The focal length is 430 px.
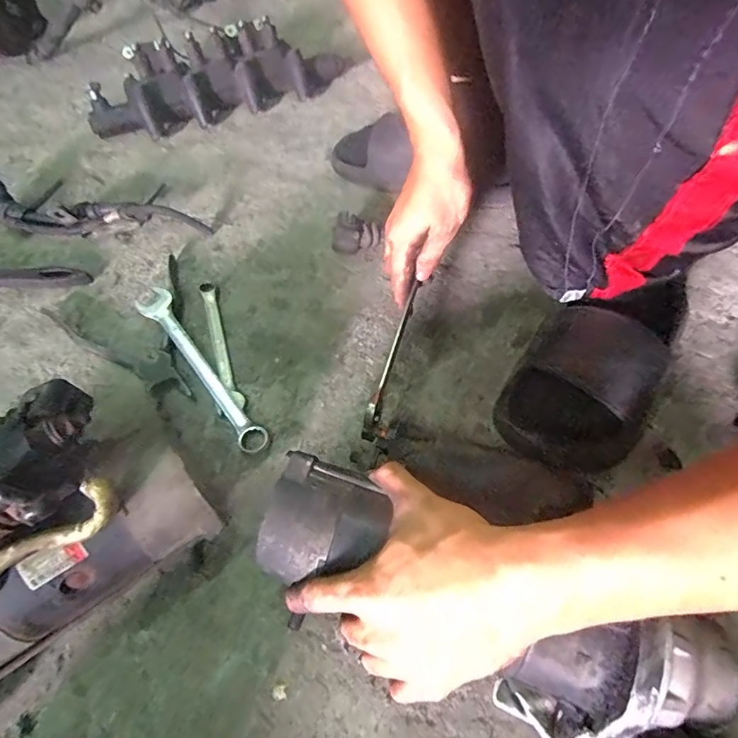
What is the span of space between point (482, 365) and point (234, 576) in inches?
12.03

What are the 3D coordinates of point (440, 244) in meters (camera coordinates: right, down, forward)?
(0.062, -0.109, 0.375)

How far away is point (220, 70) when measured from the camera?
25.01 inches

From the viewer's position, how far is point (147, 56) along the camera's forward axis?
0.607 metres

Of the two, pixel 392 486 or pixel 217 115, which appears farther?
pixel 217 115

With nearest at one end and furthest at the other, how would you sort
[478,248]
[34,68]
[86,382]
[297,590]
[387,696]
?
[297,590] < [387,696] < [86,382] < [478,248] < [34,68]

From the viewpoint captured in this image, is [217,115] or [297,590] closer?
[297,590]

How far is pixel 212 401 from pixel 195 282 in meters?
0.161

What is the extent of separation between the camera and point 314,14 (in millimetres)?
836

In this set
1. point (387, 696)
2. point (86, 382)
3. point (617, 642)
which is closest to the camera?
point (617, 642)

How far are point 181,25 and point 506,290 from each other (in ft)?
2.719

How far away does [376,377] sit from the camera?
0.448 metres

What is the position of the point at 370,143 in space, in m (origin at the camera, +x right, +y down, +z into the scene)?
(0.001, -0.296, 0.563)

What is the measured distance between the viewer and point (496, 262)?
526 millimetres

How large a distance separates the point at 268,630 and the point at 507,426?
0.868 ft

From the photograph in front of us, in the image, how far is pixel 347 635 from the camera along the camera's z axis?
0.260 m

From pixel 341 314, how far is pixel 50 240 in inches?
14.94

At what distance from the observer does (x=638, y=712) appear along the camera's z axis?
21.9 cm

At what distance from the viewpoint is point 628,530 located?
202mm

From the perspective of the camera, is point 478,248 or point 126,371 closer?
point 126,371

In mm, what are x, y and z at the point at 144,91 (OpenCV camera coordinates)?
(-319, -394, 609)

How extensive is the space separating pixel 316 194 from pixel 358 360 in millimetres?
267

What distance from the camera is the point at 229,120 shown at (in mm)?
656
